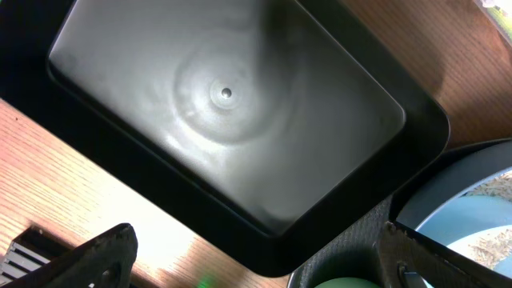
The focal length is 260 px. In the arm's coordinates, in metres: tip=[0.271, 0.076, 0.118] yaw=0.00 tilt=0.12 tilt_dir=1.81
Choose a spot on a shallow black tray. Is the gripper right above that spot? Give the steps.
Shallow black tray: pixel (273, 253)
Where the gripper would land: (261, 132)
Gap right in the image ≈ 0.014 m
Gap up in the image ≈ -0.111 m
Image right, in the arm's axes = (cos(yaw), sin(yaw)) = (cos(0.00), sin(0.00)) = (1.000, 0.000)
Image up, in the arm's axes = (-sin(yaw), cos(yaw)) = (0.000, 1.000)
Move = gap right × image right + gap up × image up = 0.014 × (1.000, 0.000) + (-0.111) × (0.000, 1.000) = (0.014, -0.111) m
New position = tip + move = (0.271, 0.076) + (0.014, -0.111) = (0.285, -0.035) m
Length of the move = √(0.014² + (-0.111)²) = 0.112 m
Lined up (within 0.02 m)? 0.112 ≥ 0.02, so no
